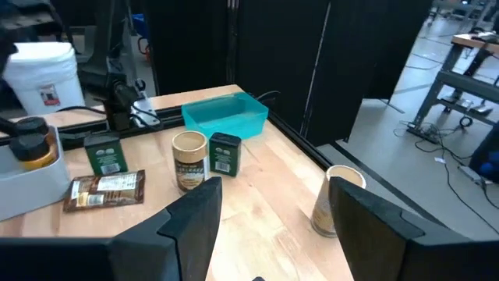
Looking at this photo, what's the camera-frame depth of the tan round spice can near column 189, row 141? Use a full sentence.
Measured from the camera, the tan round spice can near column 189, row 141 is 43.2 cm away.
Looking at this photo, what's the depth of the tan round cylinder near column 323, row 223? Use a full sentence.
Measured from the camera, the tan round cylinder near column 323, row 223 is 40.5 cm away.
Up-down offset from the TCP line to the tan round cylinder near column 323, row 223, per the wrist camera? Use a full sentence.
In the wrist view, the vertical jog that puts the tool tip in line with the tan round cylinder near column 323, row 223 is 21.0 cm down.
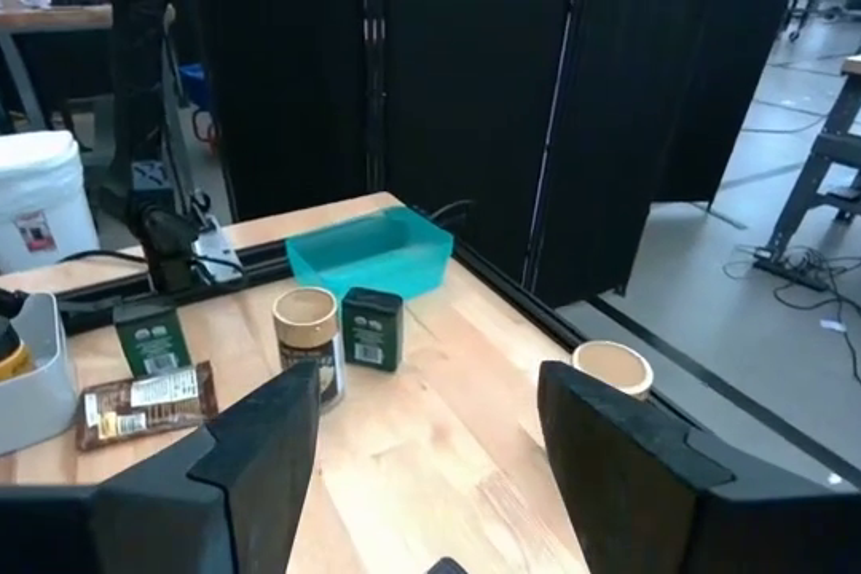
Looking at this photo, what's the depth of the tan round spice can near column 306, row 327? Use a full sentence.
Measured from the camera, the tan round spice can near column 306, row 327 is 43.5 cm away.
